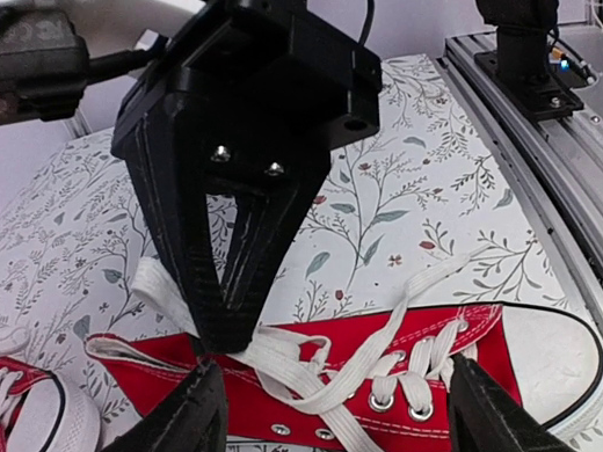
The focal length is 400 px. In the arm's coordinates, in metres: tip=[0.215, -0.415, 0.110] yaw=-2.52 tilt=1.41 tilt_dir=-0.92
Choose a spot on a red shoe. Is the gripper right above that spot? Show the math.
Red shoe: at (356, 385)
Going straight down, the gripper lands at: (372, 445)
Error right in the image ~ -0.003 m
Error up in the image ~ 0.025 m
Image right, in the arm's axes = (cos(yaw), sin(yaw)) = (cos(-2.52), sin(-2.52)) = (-0.813, -0.582)
Image up, in the arm's axes = (-sin(yaw), cos(yaw)) = (0.582, -0.813)
Move = error right * image right + error up * image up = -0.003 * (-0.813, -0.582) + 0.025 * (0.582, -0.813) = (0.017, -0.019) m
Target = tip + move = (0.215, -0.415) + (0.017, -0.019) = (0.232, -0.434) m
Distance to move = sqrt(0.017**2 + (-0.019)**2) = 0.025 m
Lined up (within 0.02 m)? 0.025 >= 0.02, so no
